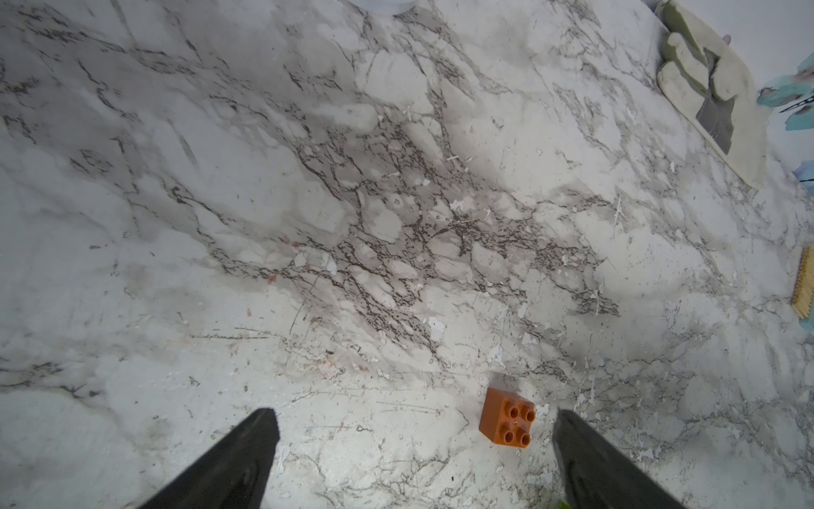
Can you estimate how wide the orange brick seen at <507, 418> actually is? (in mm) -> The orange brick seen at <507, 418>: about 36 millimeters.
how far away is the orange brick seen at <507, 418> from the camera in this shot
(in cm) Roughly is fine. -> Roughly 21 centimeters from the viewpoint.
